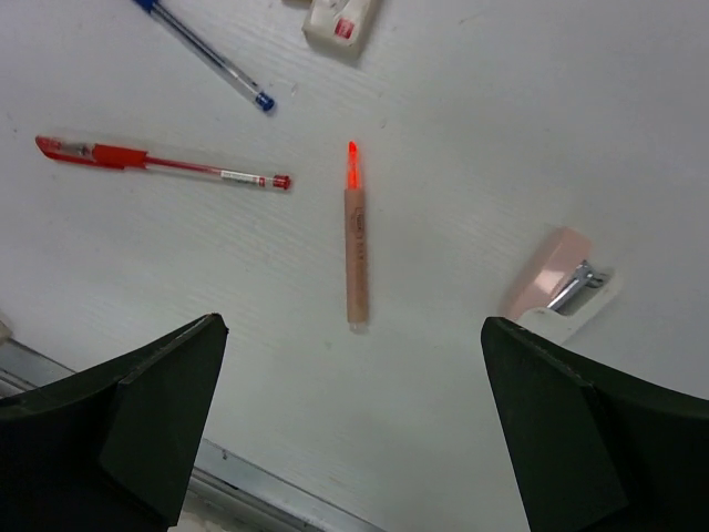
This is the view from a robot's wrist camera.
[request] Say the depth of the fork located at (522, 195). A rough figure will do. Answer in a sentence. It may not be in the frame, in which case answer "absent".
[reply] absent
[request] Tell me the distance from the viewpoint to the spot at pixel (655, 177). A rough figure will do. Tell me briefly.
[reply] Estimated at 0.23m.
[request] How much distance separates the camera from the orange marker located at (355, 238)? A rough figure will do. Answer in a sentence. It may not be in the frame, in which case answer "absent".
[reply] It's about 0.24m away.
